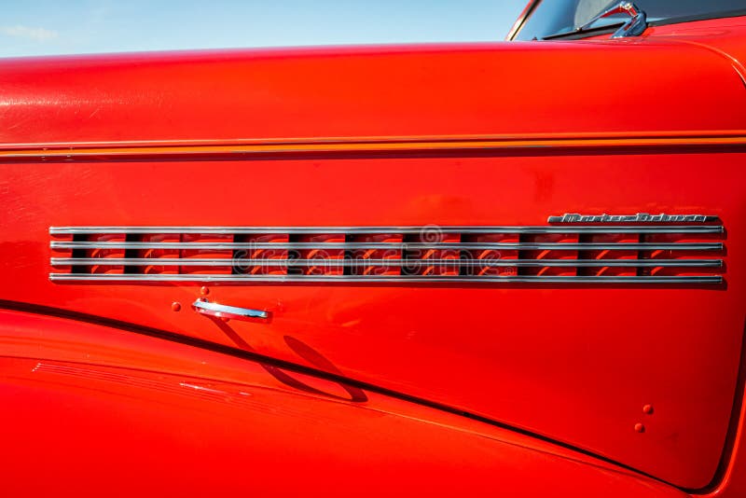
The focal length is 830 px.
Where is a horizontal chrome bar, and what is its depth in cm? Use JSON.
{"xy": [399, 229], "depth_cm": 107.7}
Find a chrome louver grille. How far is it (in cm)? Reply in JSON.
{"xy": [390, 252], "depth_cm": 108.2}
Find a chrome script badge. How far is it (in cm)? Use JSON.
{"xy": [630, 218], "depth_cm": 105.3}
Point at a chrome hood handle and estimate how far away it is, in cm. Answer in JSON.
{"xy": [227, 311], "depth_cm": 107.5}
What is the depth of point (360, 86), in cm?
109.8
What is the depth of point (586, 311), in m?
1.067
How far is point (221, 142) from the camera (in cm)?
109.1
